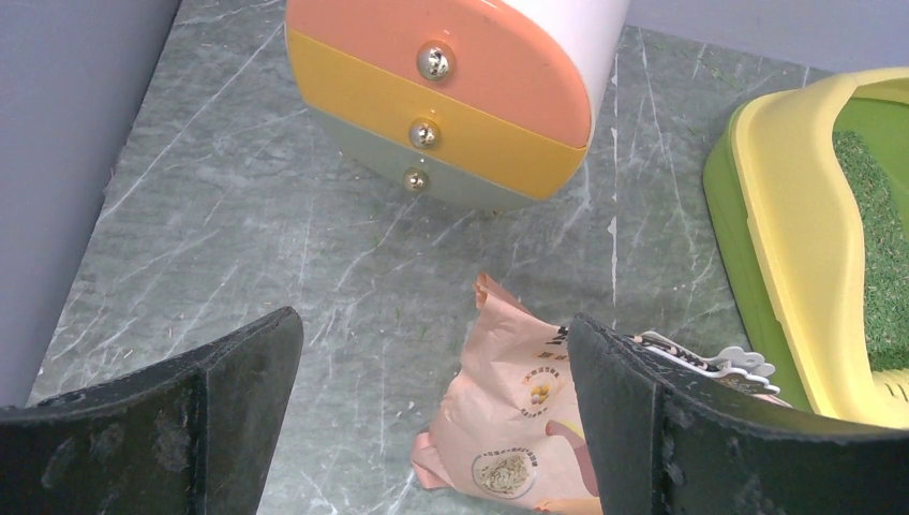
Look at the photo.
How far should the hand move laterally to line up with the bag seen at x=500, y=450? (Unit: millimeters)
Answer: About 40 mm to the right.
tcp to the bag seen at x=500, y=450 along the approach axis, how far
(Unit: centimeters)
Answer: Approximately 2.4 cm.
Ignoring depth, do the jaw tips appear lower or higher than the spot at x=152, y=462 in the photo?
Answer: The jaw tips are higher in the photo.
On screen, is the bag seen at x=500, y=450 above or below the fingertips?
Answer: In the image, the bag seen at x=500, y=450 is below the fingertips.
